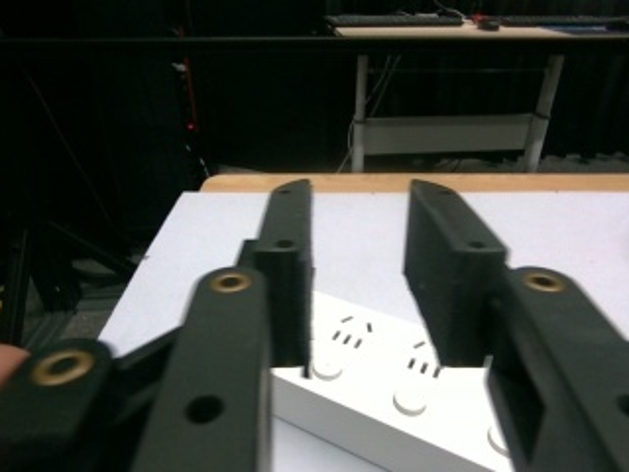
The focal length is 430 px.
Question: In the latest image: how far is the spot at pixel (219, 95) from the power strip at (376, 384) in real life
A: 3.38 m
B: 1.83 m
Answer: B

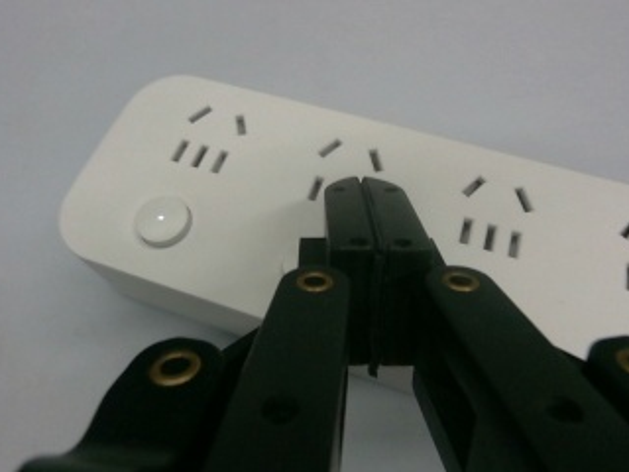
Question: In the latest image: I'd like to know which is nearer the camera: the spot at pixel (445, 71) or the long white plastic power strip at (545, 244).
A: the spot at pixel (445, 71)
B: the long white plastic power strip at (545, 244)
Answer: B

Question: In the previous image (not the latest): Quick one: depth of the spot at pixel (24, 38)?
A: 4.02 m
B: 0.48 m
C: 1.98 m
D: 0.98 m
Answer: D

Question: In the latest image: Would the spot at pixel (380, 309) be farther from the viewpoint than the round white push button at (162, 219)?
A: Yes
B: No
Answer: B

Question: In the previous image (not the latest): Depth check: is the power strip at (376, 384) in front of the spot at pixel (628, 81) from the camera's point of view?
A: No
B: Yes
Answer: B

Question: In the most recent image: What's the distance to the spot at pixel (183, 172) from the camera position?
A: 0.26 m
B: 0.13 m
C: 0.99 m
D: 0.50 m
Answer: B

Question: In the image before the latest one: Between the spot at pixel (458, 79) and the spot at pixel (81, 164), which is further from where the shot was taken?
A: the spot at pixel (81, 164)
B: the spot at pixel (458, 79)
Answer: B

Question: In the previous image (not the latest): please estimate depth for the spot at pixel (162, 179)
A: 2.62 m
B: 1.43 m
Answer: B

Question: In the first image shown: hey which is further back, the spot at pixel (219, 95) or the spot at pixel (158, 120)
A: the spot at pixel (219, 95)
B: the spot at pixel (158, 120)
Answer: A

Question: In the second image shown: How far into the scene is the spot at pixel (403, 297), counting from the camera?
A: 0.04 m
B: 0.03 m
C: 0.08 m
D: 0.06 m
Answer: C

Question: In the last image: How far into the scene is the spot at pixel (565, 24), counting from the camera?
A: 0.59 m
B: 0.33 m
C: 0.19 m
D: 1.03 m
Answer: C

